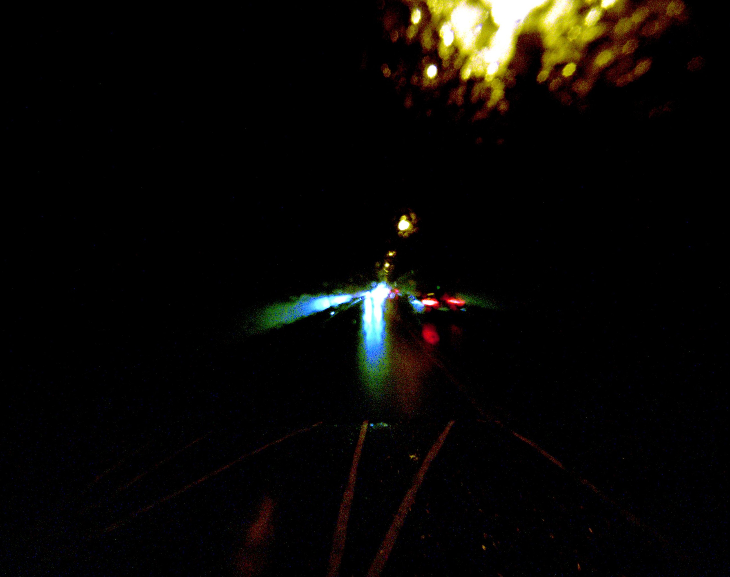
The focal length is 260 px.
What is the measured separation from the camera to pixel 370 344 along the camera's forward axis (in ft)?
25.7

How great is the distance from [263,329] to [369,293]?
109 ft

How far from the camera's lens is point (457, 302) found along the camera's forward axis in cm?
875

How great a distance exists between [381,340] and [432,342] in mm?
1626

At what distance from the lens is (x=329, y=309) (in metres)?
19.9

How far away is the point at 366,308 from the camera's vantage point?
21.8 m

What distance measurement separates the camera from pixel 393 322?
41.2ft

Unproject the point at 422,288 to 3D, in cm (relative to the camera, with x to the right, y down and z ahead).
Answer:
(813, -39, 3744)

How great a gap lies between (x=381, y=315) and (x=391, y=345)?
8.07m

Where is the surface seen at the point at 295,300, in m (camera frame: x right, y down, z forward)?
(-3.49, 0.43, 12.68)

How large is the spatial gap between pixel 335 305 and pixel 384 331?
1399 cm

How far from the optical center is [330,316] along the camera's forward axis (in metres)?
14.7

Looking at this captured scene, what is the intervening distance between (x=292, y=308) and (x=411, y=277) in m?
39.4

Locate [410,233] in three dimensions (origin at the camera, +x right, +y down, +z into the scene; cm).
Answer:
(261, -340, 1517)

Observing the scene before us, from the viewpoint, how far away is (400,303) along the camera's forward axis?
2640 centimetres

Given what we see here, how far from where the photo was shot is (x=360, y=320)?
13.3 meters

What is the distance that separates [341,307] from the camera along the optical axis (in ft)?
70.8
